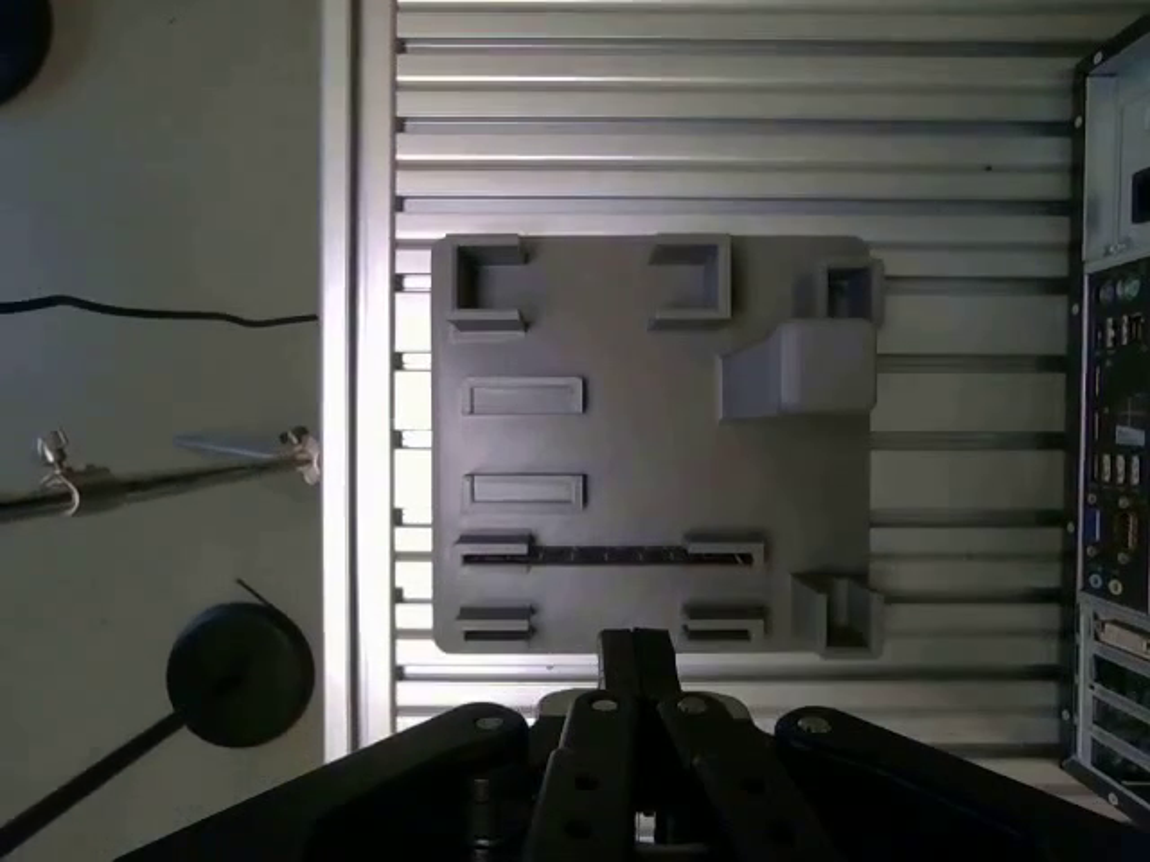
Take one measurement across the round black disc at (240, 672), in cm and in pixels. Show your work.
Physical size ≈ 22.9 cm
Edge pixels: (240, 604), (240, 746)
Size in pixels = 746 − 604 = 142 px
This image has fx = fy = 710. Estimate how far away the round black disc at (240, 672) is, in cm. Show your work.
Distance = focal length × physical size ÷ size in pixels = 710 × 22.9 ÷ 142 = 114.5 cm
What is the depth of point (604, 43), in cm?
35.4
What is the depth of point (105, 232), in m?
1.157
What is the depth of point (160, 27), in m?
1.147
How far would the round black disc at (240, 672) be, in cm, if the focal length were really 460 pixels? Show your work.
Distance = focal length × physical size ÷ size in pixels = 460 × 22.9 ÷ 142 = 74.2 cm
